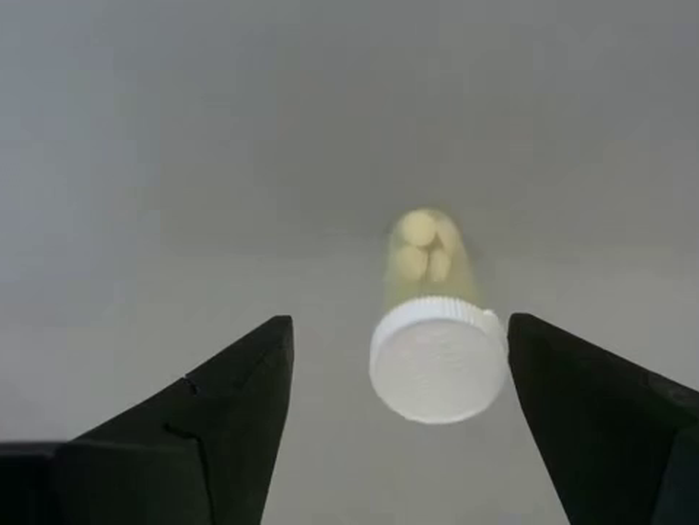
Please report the distance between the lens and the point at x=172, y=359.
Answer: approx. 0.171m
Calculate the distance from the point at x=172, y=359 to the point at x=516, y=200.
Answer: approx. 0.128m
How far would I have to move to get from the point at x=275, y=411 to the point at x=278, y=426 in a straight line?
Answer: approx. 0.005m
is the point at x=516, y=200 closer than 0.3m to the camera
Answer: yes
How far off is the point at x=137, y=22 from the point at x=414, y=385?
Answer: approx. 0.112m
Which would the camera see as farther away: the point at x=275, y=411 or the point at x=137, y=22?
Answer: the point at x=137, y=22
What's the range from the camera to the point at x=414, y=385?
Answer: approx. 0.091m
